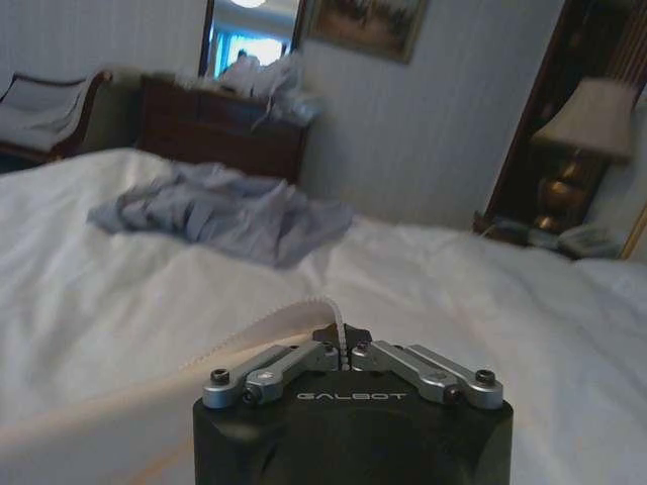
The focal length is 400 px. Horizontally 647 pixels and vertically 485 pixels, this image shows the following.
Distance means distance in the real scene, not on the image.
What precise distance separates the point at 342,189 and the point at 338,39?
1.122m

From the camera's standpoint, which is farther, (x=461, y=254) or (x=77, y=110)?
(x=77, y=110)

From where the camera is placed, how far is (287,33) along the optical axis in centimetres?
290.2

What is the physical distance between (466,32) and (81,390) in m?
3.289

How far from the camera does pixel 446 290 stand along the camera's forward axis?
0.866 meters

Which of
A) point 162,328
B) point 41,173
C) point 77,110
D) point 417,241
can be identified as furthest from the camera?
point 77,110

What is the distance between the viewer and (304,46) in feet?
9.722

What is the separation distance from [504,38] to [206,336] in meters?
3.244

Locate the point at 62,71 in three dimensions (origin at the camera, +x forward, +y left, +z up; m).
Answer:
(3.059, 1.993, 1.360)

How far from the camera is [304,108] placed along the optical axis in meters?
2.629

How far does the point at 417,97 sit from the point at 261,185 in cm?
246.7

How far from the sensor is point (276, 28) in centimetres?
289.2

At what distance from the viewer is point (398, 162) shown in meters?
3.191

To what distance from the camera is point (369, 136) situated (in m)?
3.144

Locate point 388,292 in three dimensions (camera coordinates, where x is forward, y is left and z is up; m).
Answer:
(0.785, -0.138, -0.092)

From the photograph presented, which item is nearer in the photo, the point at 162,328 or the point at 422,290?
the point at 162,328

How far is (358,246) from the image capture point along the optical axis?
1073 mm
